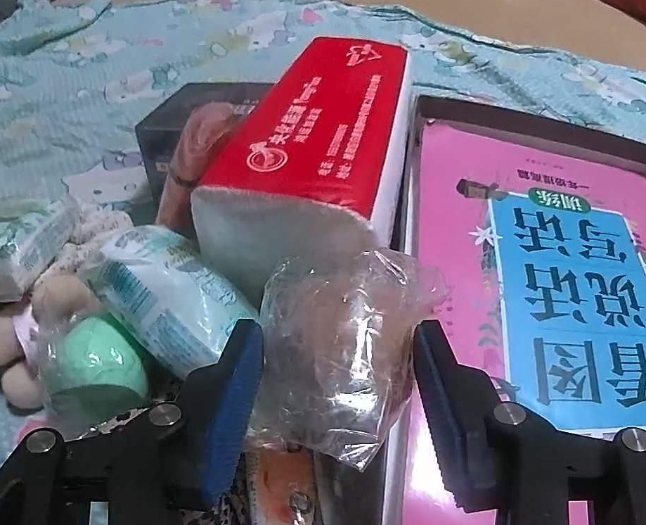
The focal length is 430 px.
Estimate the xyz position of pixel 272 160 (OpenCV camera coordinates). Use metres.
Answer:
(-0.020, -0.040, 0.167)

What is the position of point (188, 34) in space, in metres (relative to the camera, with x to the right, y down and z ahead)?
(-0.174, -0.282, 0.476)

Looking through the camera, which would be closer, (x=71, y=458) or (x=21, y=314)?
(x=71, y=458)

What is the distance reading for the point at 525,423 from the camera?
0.076 meters

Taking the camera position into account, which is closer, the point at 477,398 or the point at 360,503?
the point at 477,398

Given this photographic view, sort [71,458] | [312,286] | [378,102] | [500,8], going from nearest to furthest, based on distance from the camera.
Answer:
1. [71,458]
2. [312,286]
3. [378,102]
4. [500,8]

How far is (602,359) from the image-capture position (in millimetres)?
194

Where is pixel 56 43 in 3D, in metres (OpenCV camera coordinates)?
(-0.386, -0.297, 0.475)

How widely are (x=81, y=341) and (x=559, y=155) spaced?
345 millimetres

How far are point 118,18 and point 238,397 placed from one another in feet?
2.142

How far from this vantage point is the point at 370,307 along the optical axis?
117mm

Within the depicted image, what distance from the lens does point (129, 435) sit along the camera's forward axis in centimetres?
7.5

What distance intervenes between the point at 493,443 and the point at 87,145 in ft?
1.203

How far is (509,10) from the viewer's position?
0.593 metres

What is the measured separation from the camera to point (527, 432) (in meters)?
0.074

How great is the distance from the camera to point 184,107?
0.247m

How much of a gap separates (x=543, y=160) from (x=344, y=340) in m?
0.270

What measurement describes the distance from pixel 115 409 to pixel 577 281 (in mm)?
248

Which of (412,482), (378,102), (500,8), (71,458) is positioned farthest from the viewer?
(500,8)

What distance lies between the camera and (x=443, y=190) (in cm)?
27.4

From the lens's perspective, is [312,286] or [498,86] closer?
[312,286]

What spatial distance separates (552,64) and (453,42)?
0.140 meters

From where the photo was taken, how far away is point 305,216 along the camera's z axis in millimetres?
155
